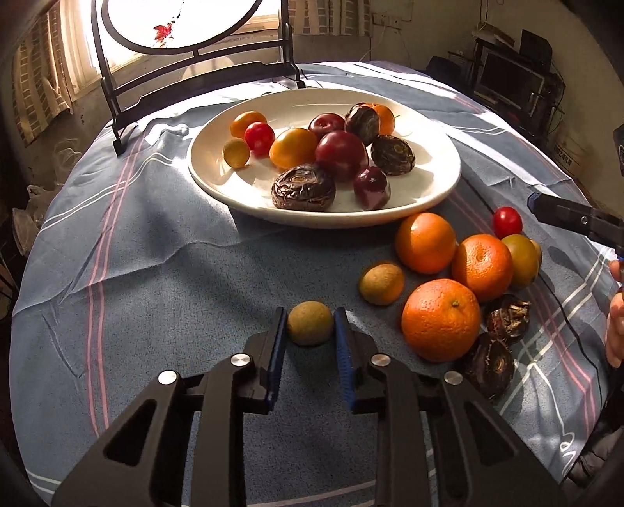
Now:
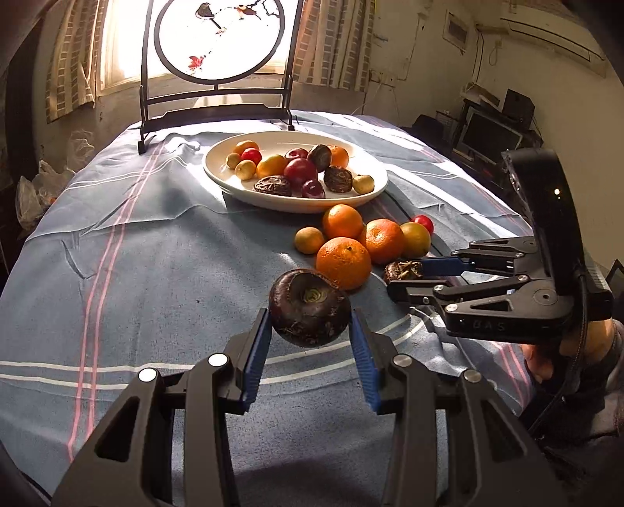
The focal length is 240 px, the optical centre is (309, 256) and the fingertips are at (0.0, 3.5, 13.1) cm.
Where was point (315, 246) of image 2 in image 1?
[395, 295]
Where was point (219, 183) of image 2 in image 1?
[217, 198]
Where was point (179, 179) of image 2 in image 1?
[162, 189]
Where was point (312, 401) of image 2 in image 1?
out of view
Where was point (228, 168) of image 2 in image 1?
[227, 168]
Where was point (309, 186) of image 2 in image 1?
[366, 179]
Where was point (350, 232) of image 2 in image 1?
[442, 261]
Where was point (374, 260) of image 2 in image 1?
[480, 303]
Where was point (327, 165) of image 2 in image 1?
[375, 136]
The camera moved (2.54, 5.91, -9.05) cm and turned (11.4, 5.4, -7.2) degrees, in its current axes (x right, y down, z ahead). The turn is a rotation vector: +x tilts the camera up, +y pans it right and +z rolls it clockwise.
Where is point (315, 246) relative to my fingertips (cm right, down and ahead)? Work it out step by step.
Same point in image 1: (395, 295)
Lens distortion: small
Without the rotation = (395, 295) rotated by (-11.4, -5.4, 7.2) degrees = (366, 354)
Shift in y = 354 - 246 = 108 px
Pixels from centre = 354 - 256 = 98 px
Depth = (focal length * move down - pixels from centre * move ahead) / shift = (240 * 5.91 - 98 * (-9.05)) / 108 = (1418.4 - (-886.9)) / 108 = 2305.3 / 108 = 21.3 cm
Right of the camera = (x - centre x) * depth / focal length = (315 - 309) * 21.3 / 240 = 0.5 cm
Down from the camera = (y - centre y) * depth / focal length = (246 - 256) * 21.3 / 240 = -0.9 cm
Offset = (right, down, depth) - fingertips = (0.5, -0.9, 21.3) - (0.0, 3.5, 13.1) = (0.5, -4.4, 8.2) cm
Between the fingers? no
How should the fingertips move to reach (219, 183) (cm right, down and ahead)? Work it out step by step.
Same point in image 1: (217, 198)
Lens distortion: small
Without the rotation = (217, 198) rotated by (-11.4, -5.4, 7.2) degrees = (199, 233)
Shift in y = 233 - 183 = 50 px
Pixels from centre = 233 - 256 = -23 px
Depth = (focal length * move down - pixels from centre * move ahead) / shift = (240 * 5.91 - (-23) * (-9.05)) / 50 = (1418.4 - 208.15) / 50 = 1210.25 / 50 = 24.2 cm
Right of the camera ~ -9.8 cm
Down from the camera ~ -7.9 cm
Offset = (right, down, depth) - fingertips = (-9.8, -7.9, 24.2) - (0.0, 3.5, 13.1) = (-9.8, -11.4, 11.1) cm
Between the fingers? no
